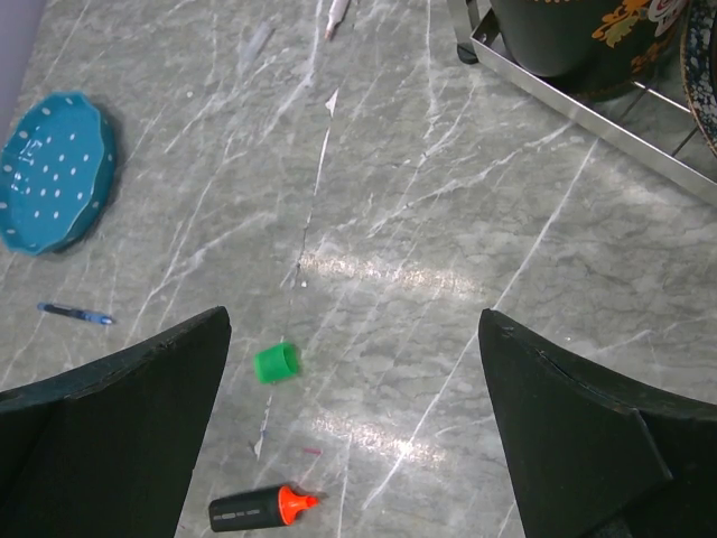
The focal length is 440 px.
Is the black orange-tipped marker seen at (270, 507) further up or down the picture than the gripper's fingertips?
Down
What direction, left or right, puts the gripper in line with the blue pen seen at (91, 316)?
left
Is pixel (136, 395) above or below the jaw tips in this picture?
Below
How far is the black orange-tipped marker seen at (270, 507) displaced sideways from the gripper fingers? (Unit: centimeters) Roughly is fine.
left: 7
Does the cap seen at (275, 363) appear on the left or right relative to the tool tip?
left
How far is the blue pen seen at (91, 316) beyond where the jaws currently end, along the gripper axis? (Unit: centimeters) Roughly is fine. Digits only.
17
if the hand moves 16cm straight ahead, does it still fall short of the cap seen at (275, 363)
Nope
